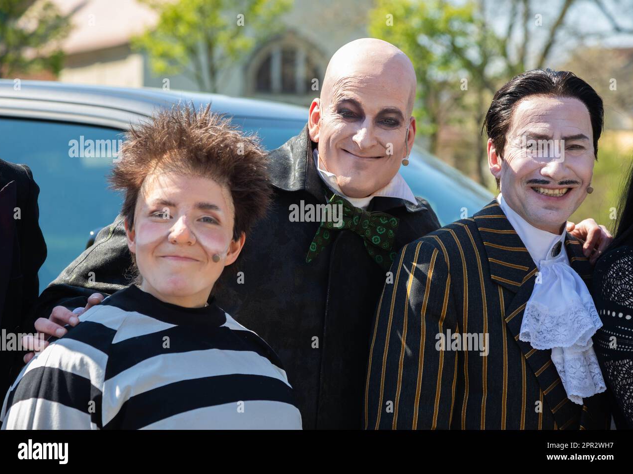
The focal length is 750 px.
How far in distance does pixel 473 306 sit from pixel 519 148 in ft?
1.82

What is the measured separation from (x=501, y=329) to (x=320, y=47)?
82.6 feet

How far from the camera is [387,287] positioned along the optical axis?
2.42 metres

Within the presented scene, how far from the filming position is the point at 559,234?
8.59ft

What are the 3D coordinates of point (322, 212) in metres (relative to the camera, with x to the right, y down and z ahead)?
(0.02, -0.08, 2.64)

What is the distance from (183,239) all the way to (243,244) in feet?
1.14

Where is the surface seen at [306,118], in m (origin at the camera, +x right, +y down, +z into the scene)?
(-0.05, -0.58, 3.68)

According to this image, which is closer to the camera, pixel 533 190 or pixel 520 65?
pixel 533 190

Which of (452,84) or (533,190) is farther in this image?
(452,84)

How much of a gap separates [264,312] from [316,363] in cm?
25

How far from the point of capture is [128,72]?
82.8ft

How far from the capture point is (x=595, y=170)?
14.5 meters

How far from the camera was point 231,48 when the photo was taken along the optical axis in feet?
63.4

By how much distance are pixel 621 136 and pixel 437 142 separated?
15.3ft

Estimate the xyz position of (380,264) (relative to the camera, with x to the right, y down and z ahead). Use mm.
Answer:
(227, 96, 2647)

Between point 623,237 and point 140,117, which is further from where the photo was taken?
point 140,117

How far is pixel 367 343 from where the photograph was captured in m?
2.60

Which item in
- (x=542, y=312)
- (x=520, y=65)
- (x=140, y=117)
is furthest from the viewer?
(x=520, y=65)

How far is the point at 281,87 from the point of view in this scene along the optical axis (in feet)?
86.7

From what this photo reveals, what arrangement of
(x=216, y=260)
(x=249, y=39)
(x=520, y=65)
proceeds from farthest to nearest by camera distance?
(x=249, y=39), (x=520, y=65), (x=216, y=260)

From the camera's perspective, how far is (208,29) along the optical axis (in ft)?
62.8
